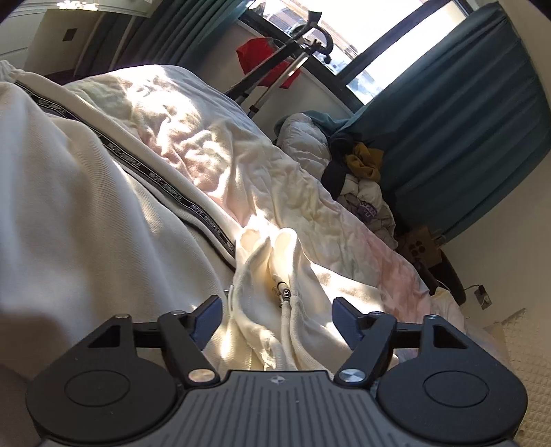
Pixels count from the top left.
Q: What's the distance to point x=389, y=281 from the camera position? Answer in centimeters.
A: 64.5 cm.
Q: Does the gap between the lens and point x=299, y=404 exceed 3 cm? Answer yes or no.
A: Yes.
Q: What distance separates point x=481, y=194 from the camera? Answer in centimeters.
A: 164.2 cm.
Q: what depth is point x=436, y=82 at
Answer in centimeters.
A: 116.3 cm.
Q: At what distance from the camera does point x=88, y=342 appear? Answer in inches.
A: 2.5 in.
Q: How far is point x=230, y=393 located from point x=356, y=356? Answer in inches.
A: 1.5 in.
